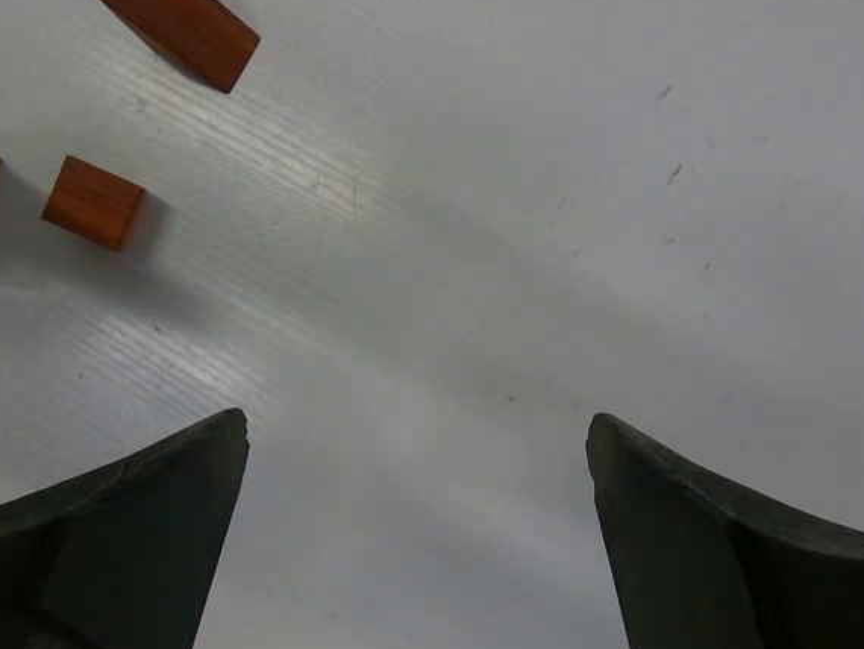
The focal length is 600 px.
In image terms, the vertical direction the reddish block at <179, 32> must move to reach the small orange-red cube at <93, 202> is down.
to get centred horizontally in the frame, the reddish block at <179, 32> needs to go right.
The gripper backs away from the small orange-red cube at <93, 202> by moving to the right.
